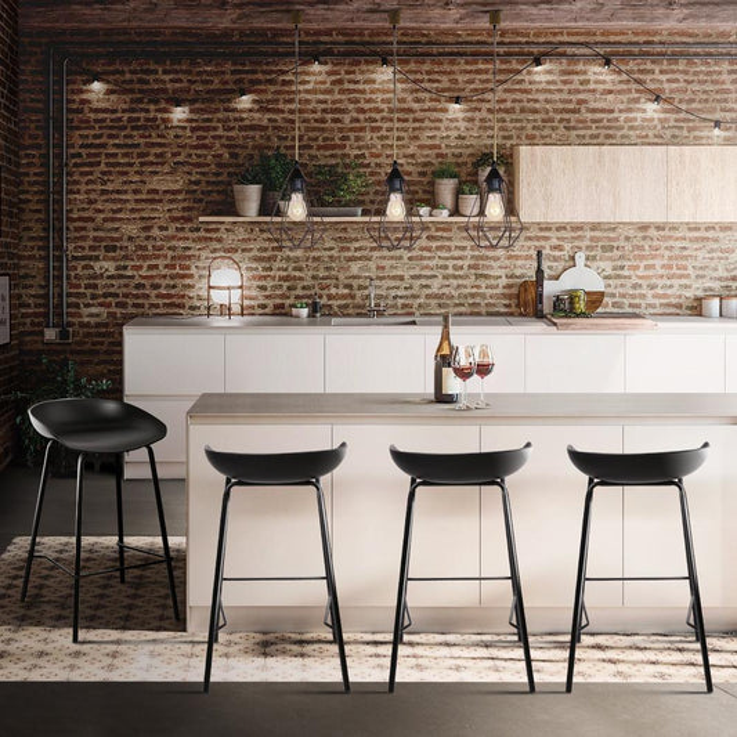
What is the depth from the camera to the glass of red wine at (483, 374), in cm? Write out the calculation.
Opposite edges: (486, 344), (482, 408)
True size across the line of sight: about 26.7 cm
Size in pixels = sqrt((486 - 482)^2 + (408 - 344)^2) = 64 px
Focal length: about 1140 px
Distance = focal length * true size / size in pixels = 1140 * 26.7 / 64 = 475.6 cm
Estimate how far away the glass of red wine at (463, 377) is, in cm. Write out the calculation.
Opposite edges: (462, 346), (465, 409)
True size across the line of sight: about 26.6 cm
Size in pixels = sqrt((465 - 462)^2 + (409 - 346)^2) = 63 px
Distance = focal length * true size / size in pixels = 1140 * 26.6 / 63 = 481.3 cm
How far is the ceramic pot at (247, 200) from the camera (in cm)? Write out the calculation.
Opposite edges: (247, 184), (247, 217)
True size across the line of sight: about 24.4 cm
Size in pixels = 217 - 184 = 33 px
Distance = focal length * true size / size in pixels = 1140 * 24.4 / 33 = 842.9 cm
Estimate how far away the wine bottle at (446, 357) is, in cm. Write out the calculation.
Opposite edges: (447, 313), (447, 403)
True size across the line of sight: about 39.8 cm
Size in pixels = 403 - 313 = 90 px
Distance = focal length * true size / size in pixels = 1140 * 39.8 / 90 = 504.1 cm
